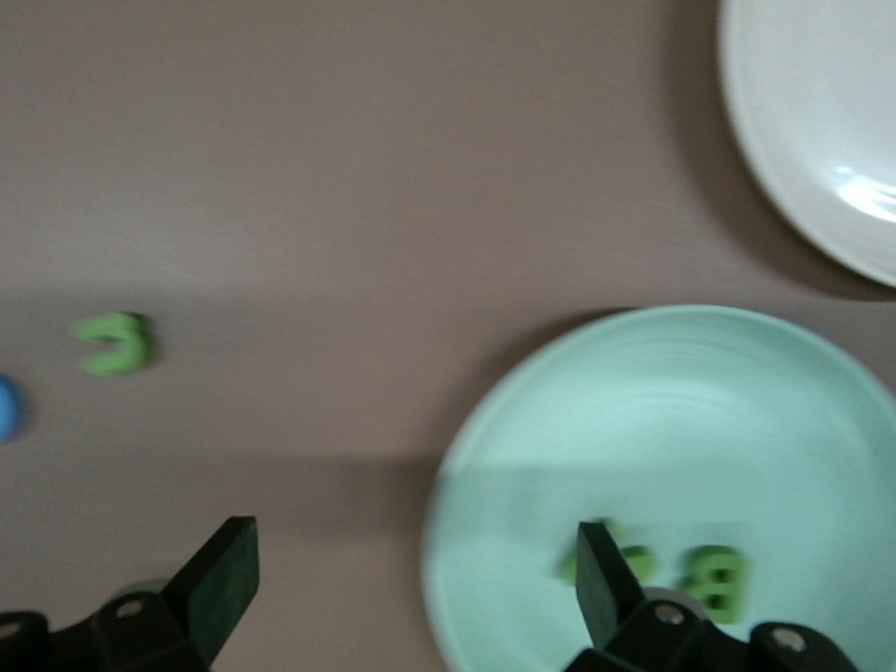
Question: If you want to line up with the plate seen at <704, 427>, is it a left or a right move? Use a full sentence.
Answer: To reach the plate seen at <704, 427>, the hand has to go right.

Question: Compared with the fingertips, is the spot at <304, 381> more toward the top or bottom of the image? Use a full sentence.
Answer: The spot at <304, 381> is nearer the top of the image than the fingertips.

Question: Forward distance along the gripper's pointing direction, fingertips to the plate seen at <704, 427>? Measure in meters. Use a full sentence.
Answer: Measured along the approach axis, the fingertips are short of the plate seen at <704, 427> by 0.062m.

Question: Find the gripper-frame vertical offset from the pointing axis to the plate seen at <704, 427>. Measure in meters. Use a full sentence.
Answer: In the gripper's own frame, the vertical correction needed to align with the plate seen at <704, 427> is 0.021m up.

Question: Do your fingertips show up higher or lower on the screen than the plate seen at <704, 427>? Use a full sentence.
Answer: In the picture, the fingertips appear lower than the plate seen at <704, 427>.

